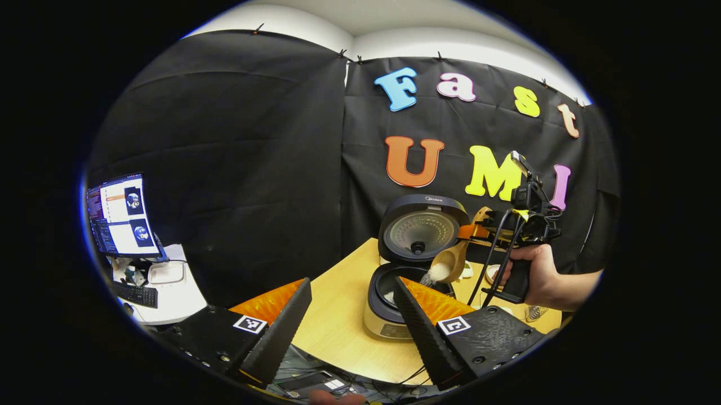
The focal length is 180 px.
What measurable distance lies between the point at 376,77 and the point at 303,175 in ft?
2.662

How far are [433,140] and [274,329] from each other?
3.225 ft

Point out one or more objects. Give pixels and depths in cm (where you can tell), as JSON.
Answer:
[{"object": "open rice cooker", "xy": [382, 309], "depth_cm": 32.0}, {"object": "wooden spoon", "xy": [450, 260]}]

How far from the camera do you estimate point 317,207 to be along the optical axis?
974 millimetres

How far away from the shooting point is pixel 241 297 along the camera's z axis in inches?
27.93

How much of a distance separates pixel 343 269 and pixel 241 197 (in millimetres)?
555

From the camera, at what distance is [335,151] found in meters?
0.974

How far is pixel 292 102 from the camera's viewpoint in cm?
70.4

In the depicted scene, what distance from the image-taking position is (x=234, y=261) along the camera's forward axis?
681 millimetres

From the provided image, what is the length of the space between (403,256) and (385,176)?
23.31 inches

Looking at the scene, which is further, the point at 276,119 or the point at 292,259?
the point at 292,259

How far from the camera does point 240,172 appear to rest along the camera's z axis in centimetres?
64.2

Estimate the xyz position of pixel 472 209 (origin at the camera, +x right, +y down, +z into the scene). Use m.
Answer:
(0.592, 0.034, 0.798)

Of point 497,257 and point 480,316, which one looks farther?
point 497,257

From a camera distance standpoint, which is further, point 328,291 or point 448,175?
point 448,175

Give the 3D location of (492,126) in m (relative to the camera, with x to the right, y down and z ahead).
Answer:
(0.694, -0.458, 0.659)

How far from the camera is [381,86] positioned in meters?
0.853

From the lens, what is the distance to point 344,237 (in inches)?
45.05
